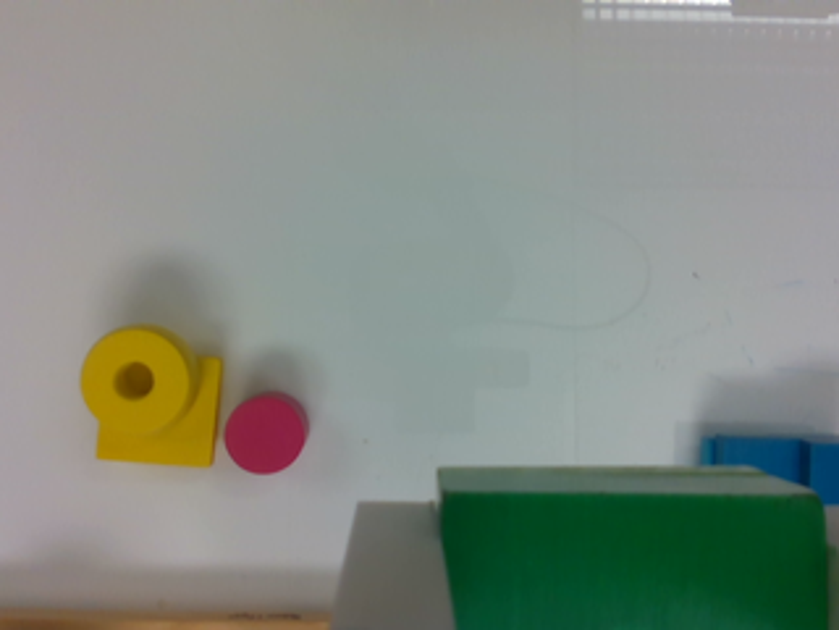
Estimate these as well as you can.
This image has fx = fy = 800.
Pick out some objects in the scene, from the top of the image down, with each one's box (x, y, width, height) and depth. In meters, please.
yellow ring: [81, 326, 118, 110], 0.355 m
yellow square block: [97, 357, 126, 110], 0.359 m
pink cylinder: [225, 391, 84, 84], 0.354 m
blue block: [713, 436, 95, 47], 0.362 m

